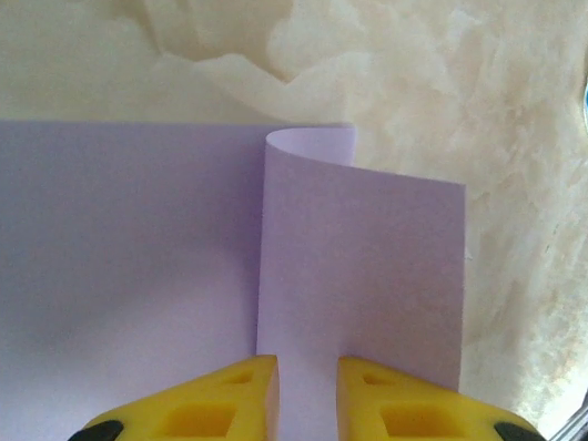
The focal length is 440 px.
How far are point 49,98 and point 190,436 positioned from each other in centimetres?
6.5

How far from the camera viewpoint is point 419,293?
8.0cm

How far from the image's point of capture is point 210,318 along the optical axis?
0.12 m

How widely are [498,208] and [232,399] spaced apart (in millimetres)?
188

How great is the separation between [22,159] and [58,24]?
0.03 metres

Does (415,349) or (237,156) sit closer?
(415,349)

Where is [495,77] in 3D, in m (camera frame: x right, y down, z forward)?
(0.084, -0.060, 0.179)

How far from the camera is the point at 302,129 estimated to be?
0.12 m

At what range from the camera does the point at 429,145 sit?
163 millimetres

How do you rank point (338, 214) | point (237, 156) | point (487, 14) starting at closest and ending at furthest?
point (338, 214) → point (237, 156) → point (487, 14)

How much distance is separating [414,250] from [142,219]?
0.06 meters

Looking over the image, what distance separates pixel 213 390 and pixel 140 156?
0.167 feet

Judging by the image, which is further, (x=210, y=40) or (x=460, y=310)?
(x=210, y=40)

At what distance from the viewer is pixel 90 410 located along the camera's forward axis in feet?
0.34

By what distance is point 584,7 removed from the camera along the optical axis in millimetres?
216

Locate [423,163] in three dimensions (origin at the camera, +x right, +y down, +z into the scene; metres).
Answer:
(0.049, -0.021, 0.163)

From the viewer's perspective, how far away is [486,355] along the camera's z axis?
26.5 cm

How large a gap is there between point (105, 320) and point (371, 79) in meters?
0.10

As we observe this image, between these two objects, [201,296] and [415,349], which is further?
[201,296]

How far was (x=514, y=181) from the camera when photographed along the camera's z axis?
22.0 centimetres

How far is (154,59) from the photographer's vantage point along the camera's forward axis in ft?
0.30

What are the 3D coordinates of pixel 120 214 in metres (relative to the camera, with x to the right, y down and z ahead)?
(-0.038, -0.001, 0.095)

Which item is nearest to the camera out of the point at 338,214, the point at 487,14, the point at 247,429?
the point at 247,429
